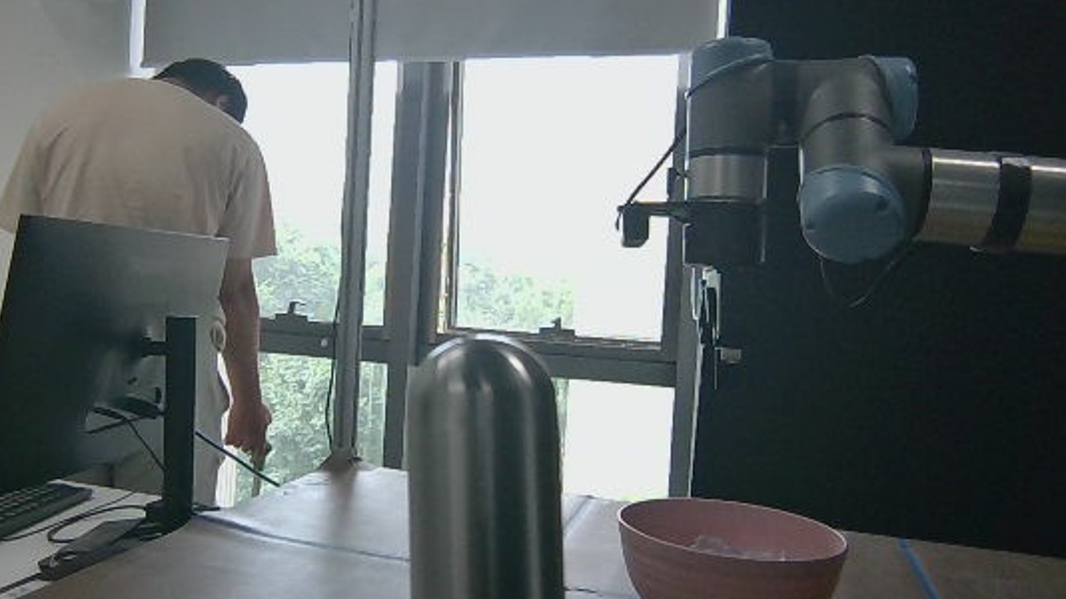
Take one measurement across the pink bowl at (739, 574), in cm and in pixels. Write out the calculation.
Physical size ≈ 16.7 cm
Opposite edges: (625, 562), (833, 588)
Size in pixels = √((833 − 625)² + (588 − 562)²) = 210 px
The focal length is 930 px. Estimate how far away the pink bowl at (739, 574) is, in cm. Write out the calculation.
Distance from the camera = focal length × physical size / size in pixels = 930 × 16.7 / 210 = 74.0 cm
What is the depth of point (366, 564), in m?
0.979
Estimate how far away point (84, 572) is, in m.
0.909
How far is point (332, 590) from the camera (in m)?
0.893
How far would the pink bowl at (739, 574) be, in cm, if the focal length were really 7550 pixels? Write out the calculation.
Distance from the camera = focal length × physical size / size in pixels = 7550 × 16.7 / 210 = 600.4 cm
